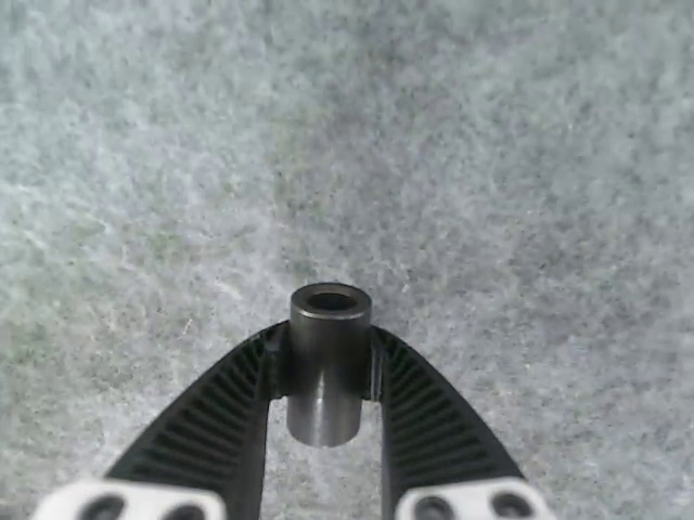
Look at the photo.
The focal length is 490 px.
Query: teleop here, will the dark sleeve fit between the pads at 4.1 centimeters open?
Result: Yes
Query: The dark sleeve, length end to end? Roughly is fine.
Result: My estimate is 4 centimeters.
